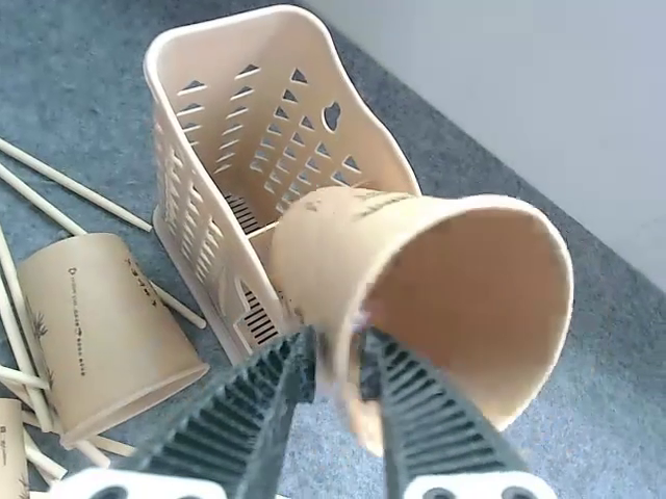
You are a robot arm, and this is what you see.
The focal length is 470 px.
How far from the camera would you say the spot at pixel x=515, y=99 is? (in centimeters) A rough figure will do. Somewhere near 38 centimeters.
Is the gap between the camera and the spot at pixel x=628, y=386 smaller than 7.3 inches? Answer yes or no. No.
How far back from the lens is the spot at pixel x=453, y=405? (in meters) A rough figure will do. About 0.10 meters.
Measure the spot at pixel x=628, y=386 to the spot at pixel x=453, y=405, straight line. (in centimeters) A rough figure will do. Roughly 40 centimeters.
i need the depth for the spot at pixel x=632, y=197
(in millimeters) 395 millimeters.
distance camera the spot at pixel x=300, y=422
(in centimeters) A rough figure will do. 30 centimeters.
